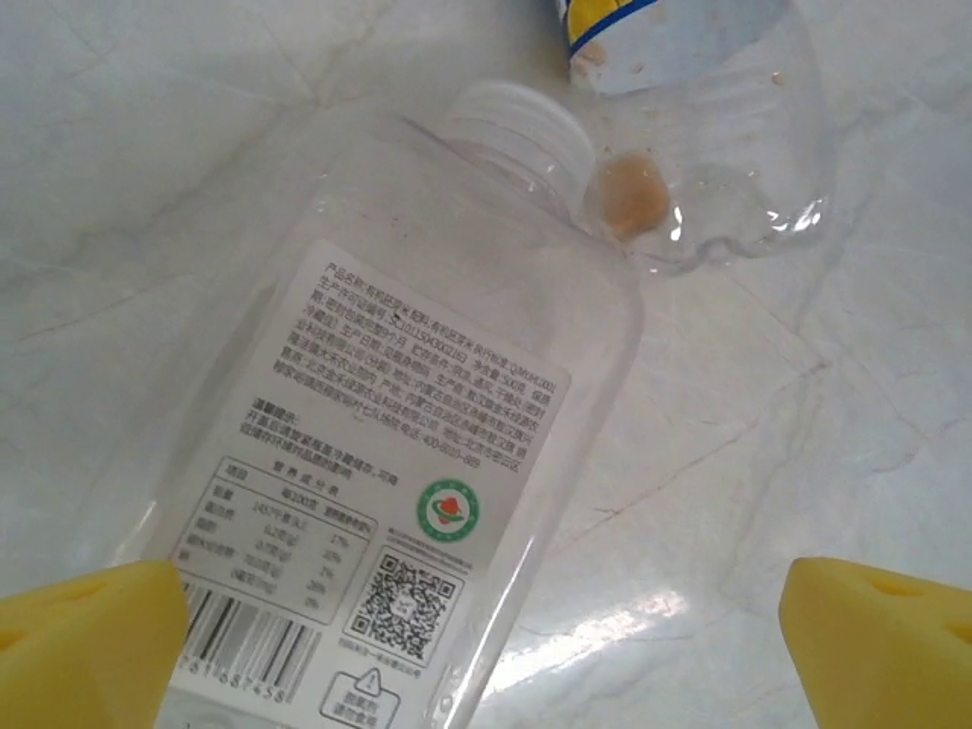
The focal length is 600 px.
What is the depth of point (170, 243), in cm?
15.2
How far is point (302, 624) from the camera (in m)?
0.109
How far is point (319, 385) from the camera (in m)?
0.112
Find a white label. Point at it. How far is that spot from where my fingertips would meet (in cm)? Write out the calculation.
Where the fingertips would meet: at (482, 592), depth ≈ 9.3 cm
White label: at (366, 459), depth ≈ 11.4 cm
Forward = object depth − fingertip depth = 11.4 − 9.3 = 2.1 cm
Right of the fingertips ≈ -2.2 cm
Down from the fingertips ≈ -1.7 cm
Total distance = √(forward² + right² + down²) = √(2.1² + (-2.2)² + (-1.7)²) = 3.5 cm
